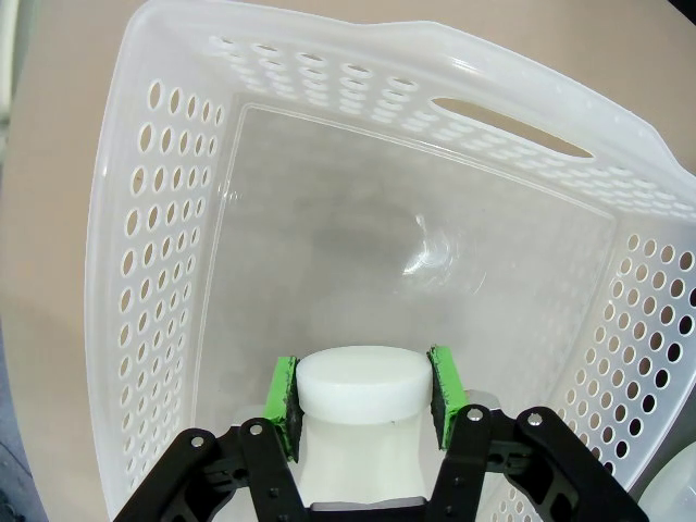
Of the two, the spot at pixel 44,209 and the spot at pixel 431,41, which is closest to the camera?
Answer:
the spot at pixel 431,41
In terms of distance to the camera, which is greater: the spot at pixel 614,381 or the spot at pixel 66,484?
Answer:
the spot at pixel 66,484
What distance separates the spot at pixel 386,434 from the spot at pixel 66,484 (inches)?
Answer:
10.1 inches
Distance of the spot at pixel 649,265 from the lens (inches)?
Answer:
5.6 inches
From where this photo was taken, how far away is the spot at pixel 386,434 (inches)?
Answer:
5.1 inches
